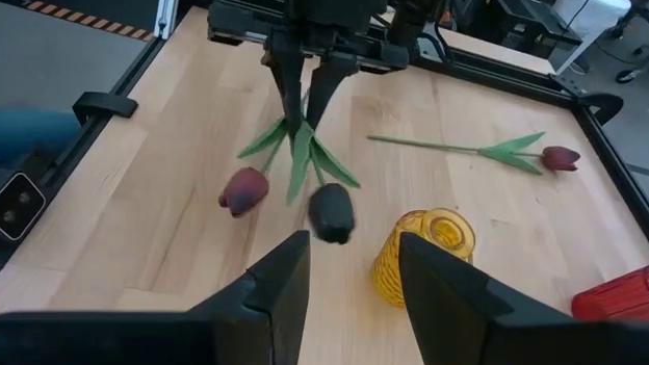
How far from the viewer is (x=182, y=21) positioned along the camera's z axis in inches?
20.43

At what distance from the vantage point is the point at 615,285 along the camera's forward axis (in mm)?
332

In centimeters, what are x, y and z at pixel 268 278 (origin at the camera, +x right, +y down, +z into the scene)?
(-1.2, 2.0, 7.0)

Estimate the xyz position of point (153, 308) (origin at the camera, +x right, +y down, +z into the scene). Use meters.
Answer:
(-0.139, 0.102, 0.272)

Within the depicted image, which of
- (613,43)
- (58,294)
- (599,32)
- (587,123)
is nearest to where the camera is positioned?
(58,294)

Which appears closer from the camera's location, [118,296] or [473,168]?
[118,296]

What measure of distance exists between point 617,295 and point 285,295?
0.405 m

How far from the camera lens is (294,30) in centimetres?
28.8

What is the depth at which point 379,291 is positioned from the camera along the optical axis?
12.81 inches

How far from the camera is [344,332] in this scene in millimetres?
298

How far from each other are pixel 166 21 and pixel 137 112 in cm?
17.8

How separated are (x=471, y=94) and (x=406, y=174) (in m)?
0.265

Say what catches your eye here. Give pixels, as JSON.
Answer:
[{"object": "near-black artificial tulip", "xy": [331, 212]}]

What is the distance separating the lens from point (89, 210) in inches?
12.12

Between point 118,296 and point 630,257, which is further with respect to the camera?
point 630,257

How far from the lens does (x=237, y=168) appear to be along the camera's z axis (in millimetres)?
377

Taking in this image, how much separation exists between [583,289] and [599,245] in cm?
8.9

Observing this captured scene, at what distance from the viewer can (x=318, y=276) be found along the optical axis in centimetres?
32.3
